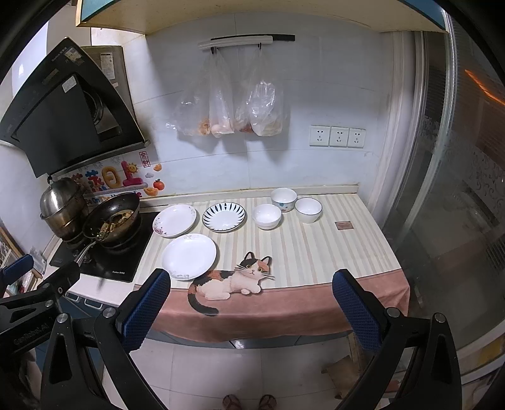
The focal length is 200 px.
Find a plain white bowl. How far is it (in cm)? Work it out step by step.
Position in the image: (267, 215)
Edges: (252, 216), (281, 216)
Size in the image = 281 − 252 = 29 px
Real size ≈ 11.9 cm
Distance = focal length × real size ÷ size in the image = 200 × 11.9 ÷ 29 = 82.1 cm
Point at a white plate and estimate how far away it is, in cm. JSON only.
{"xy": [188, 256], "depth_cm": 71.4}
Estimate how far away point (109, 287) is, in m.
0.59
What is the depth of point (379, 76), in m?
0.56
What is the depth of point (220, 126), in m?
0.64
